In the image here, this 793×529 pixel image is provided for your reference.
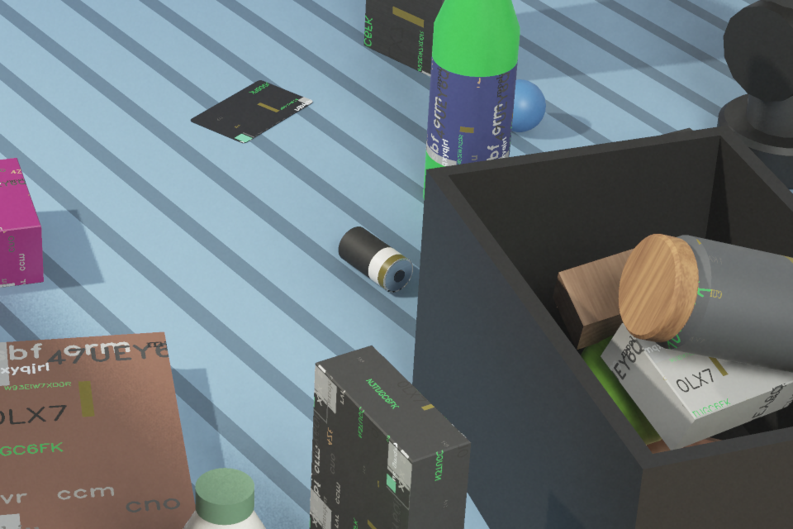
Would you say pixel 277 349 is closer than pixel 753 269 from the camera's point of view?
No

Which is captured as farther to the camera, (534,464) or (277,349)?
(277,349)

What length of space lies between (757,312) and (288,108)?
614mm

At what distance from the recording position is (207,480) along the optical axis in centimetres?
116.0

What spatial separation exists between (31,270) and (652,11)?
2.119 feet

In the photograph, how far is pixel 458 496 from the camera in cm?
116.2

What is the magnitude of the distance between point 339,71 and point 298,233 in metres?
0.245

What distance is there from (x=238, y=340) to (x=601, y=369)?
0.933 ft

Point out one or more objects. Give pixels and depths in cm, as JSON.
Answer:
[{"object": "jar", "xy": [710, 299], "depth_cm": 121.3}, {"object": "battery", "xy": [375, 259], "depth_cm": 154.2}]

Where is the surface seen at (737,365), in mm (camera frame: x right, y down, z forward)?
(191, 57, 1283)

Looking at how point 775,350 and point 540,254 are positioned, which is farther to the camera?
point 540,254

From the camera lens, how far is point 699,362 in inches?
50.18

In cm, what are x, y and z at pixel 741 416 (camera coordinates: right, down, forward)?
(19.4, 8.5, 128.7)

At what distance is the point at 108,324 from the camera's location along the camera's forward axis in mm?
1501

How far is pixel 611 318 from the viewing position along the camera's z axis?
130.6 cm

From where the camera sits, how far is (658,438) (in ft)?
4.360

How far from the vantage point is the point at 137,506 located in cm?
130.3

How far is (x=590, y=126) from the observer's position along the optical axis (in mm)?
1757
